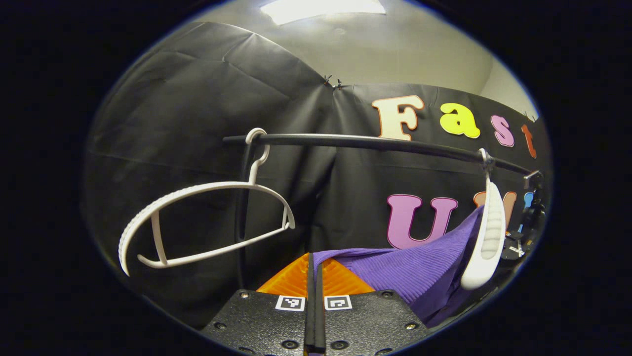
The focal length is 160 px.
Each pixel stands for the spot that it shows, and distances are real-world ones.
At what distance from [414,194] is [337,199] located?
34.0 centimetres

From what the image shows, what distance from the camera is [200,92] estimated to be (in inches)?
10.46

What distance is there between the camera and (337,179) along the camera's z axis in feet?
2.363

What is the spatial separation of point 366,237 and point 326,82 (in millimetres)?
969

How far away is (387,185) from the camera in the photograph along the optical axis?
0.604 metres

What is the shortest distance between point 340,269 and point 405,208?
1.845ft

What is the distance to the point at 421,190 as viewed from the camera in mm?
525

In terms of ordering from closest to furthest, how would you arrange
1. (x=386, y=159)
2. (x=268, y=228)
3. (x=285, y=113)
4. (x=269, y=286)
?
(x=269, y=286)
(x=268, y=228)
(x=285, y=113)
(x=386, y=159)

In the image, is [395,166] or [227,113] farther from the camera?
[395,166]

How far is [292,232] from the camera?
23.10 inches

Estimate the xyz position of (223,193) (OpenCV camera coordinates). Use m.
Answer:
(-0.249, 0.038, 0.376)

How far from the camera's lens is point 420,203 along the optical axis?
1.711 feet

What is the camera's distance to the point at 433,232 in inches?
18.65

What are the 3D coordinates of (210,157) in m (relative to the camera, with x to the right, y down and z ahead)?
(-0.264, -0.066, 0.330)

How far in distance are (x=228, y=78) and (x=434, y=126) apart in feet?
2.682

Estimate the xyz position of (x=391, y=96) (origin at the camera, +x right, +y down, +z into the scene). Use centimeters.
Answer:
(40.3, -50.9, 65.5)

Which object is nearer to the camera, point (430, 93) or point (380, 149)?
point (380, 149)

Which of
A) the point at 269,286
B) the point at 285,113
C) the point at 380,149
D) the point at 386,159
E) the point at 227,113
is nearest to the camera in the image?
the point at 269,286

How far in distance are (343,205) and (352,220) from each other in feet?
0.273

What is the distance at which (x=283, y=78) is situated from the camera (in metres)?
0.510

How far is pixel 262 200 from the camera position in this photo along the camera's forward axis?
461mm

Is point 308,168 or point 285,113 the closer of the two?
point 285,113

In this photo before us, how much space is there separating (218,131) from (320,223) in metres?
0.593
